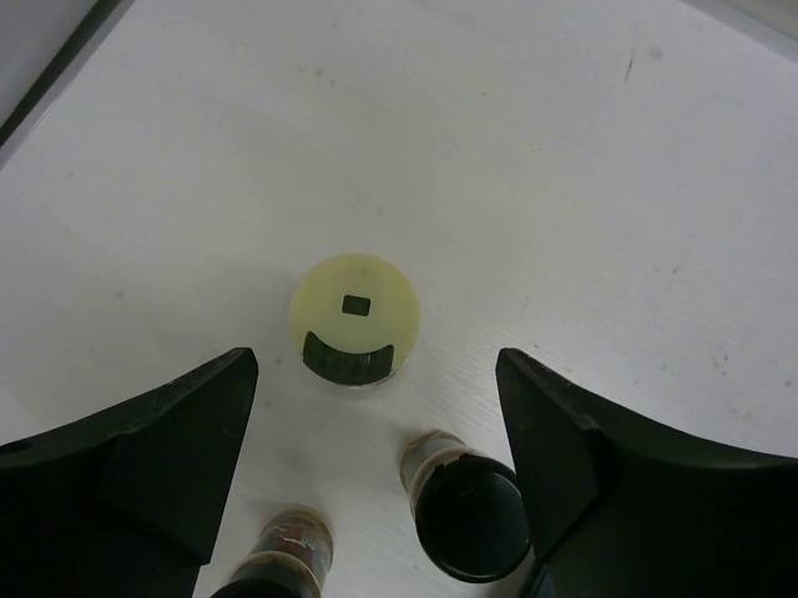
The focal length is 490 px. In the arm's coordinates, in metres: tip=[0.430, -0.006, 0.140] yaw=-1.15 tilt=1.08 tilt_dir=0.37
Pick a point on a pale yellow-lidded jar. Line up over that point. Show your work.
Pale yellow-lidded jar: at (354, 319)
Where the gripper would land: (370, 365)
Offset right in the picture ≈ -0.006 m
Offset up in the picture ≈ 0.016 m
Picture right, in the arm's axes = (cos(yaw), sin(yaw)) = (cos(-1.15), sin(-1.15)) = (0.408, -0.913)
Picture up, in the arm's axes = (-sin(yaw), cos(yaw)) = (0.913, 0.408)
Move = offset right × picture right + offset up × picture up = -0.006 × (0.408, -0.913) + 0.016 × (0.913, 0.408) = (0.012, 0.012) m
Goal = tip + move = (0.430, -0.006) + (0.012, 0.012) = (0.442, 0.006) m
Distance to move = √(0.012² + 0.012²) = 0.017 m
Lined up already (within 0.02 m)? 0.017 < 0.02, so yes
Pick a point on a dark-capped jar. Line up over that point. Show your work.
Dark-capped jar: at (463, 517)
Where the gripper would land: (370, 365)
Offset right in the picture ≈ 0.031 m
Offset up in the picture ≈ -0.051 m
Picture right, in the arm's axes = (cos(yaw), sin(yaw)) = (cos(-1.15), sin(-1.15)) = (0.408, -0.913)
Picture up, in the arm's axes = (-sin(yaw), cos(yaw)) = (0.913, 0.408)
Move = offset right × picture right + offset up × picture up = 0.031 × (0.408, -0.913) + (-0.051) × (0.913, 0.408) = (-0.034, -0.049) m
Goal = tip + move = (0.430, -0.006) + (-0.034, -0.049) = (0.396, -0.055) m
Distance to move = √((-0.034)² + (-0.049)²) = 0.060 m
Lined up already (within 0.02 m)? 0.060 ≥ 0.02, so no
